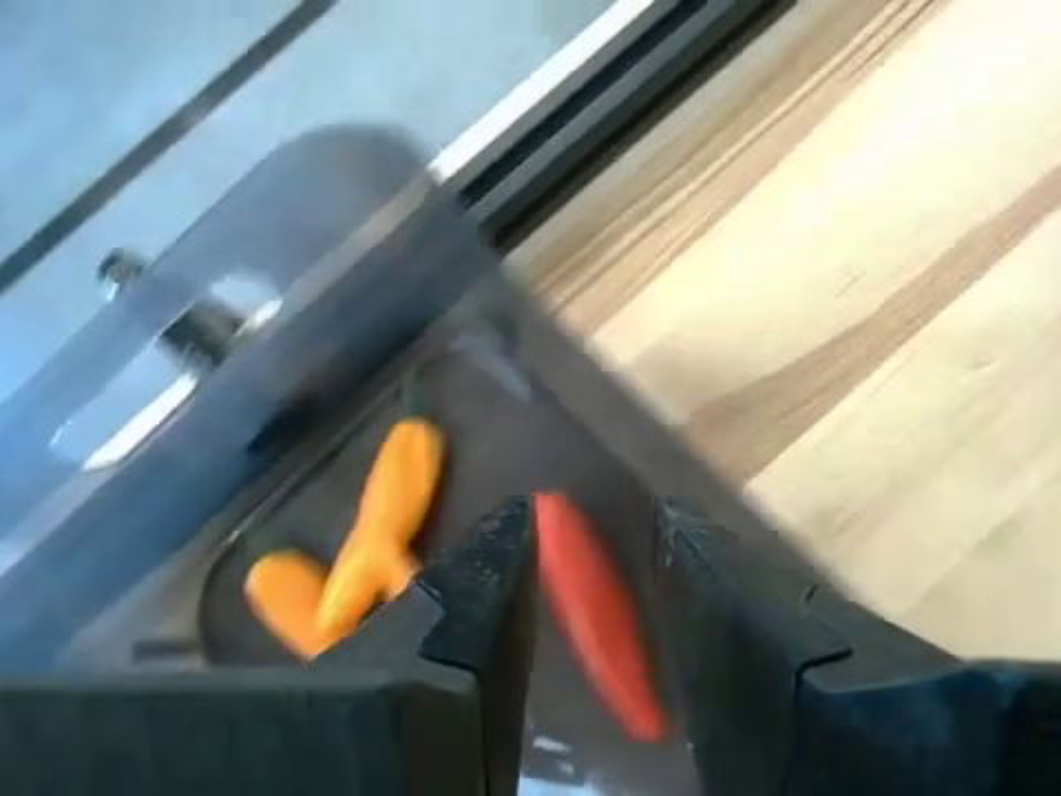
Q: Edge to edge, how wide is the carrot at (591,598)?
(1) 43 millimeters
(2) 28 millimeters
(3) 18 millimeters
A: (3) 18 millimeters
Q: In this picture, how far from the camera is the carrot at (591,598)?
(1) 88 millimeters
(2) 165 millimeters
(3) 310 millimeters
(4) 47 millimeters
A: (2) 165 millimeters
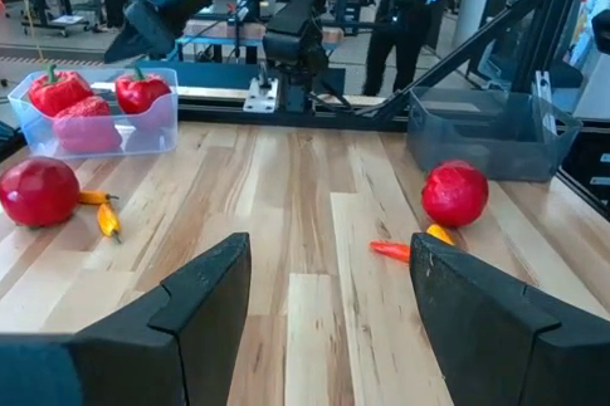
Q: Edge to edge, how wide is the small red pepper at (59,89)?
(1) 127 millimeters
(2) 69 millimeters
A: (2) 69 millimeters
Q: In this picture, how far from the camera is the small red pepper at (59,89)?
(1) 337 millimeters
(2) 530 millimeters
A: (2) 530 millimeters
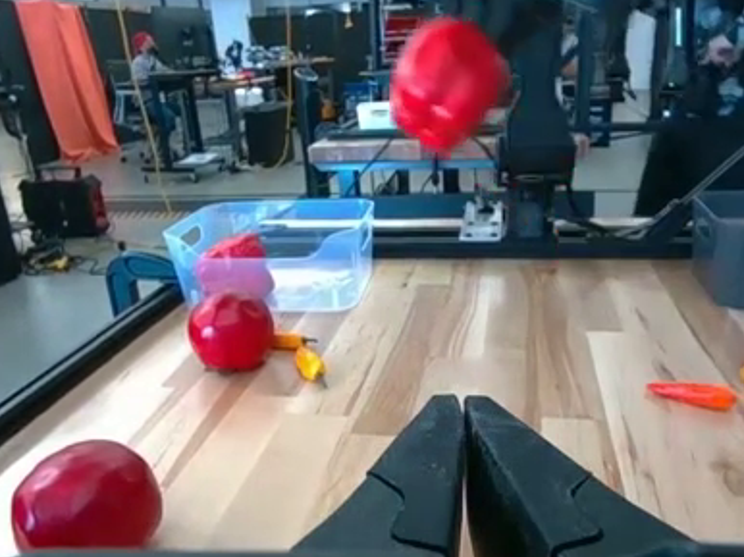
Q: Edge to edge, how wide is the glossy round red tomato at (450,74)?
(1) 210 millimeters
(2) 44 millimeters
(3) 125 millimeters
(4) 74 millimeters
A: (4) 74 millimeters
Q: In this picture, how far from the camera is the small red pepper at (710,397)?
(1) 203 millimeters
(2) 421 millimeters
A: (2) 421 millimeters
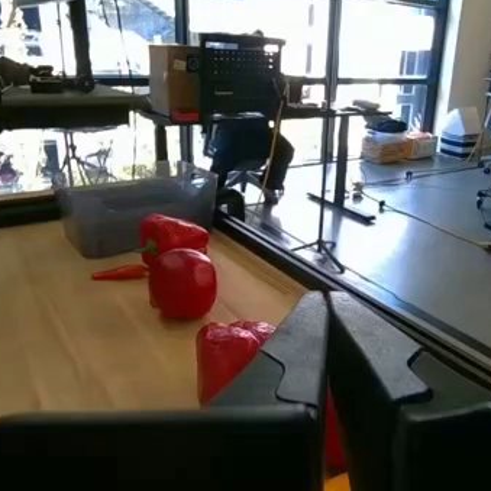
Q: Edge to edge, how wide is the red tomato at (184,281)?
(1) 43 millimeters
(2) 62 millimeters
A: (2) 62 millimeters
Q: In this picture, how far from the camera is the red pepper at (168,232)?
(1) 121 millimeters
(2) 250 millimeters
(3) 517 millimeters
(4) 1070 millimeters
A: (3) 517 millimeters
